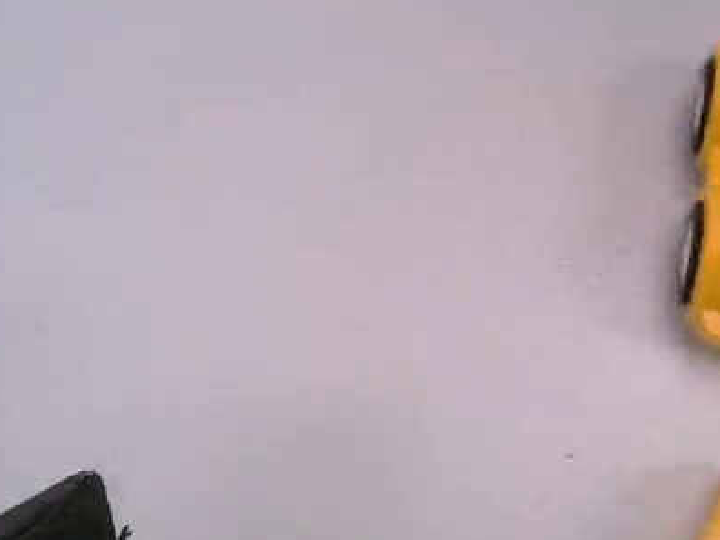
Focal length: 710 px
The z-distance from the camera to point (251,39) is 26 cm.
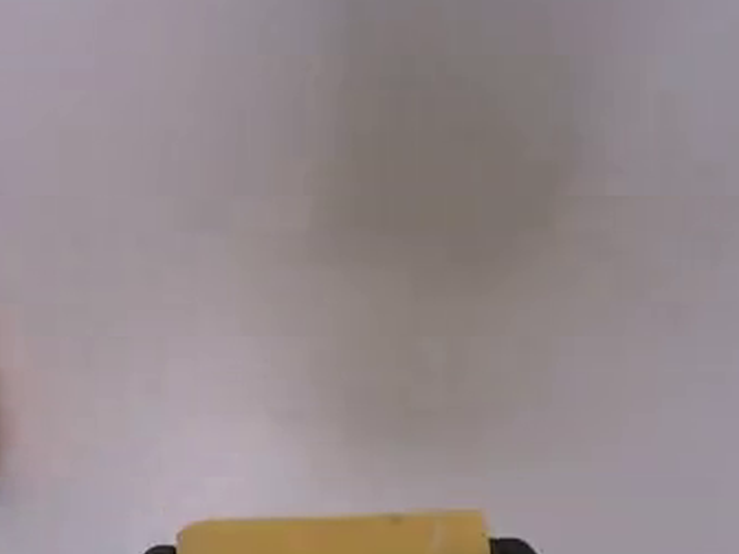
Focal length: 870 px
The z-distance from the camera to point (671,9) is 12 cm.
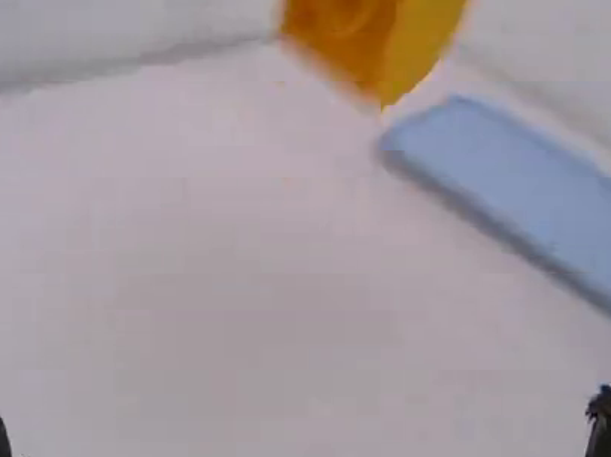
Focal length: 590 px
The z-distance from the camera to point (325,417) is 32 cm.
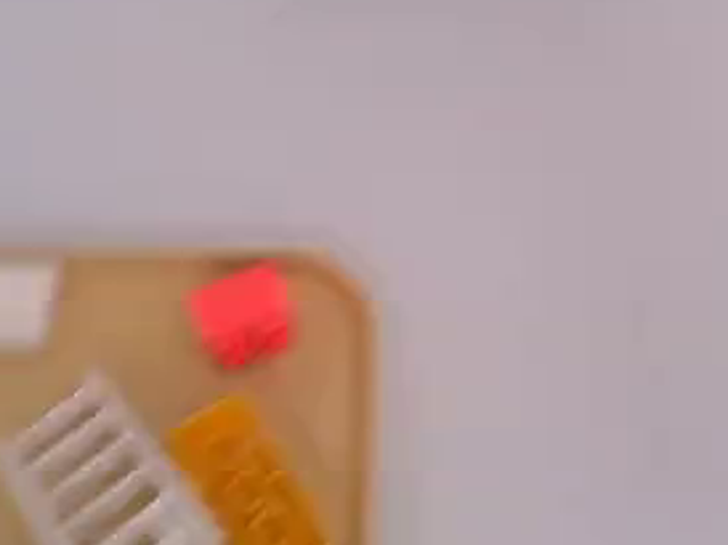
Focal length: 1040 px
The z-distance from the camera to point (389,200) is 43 cm.
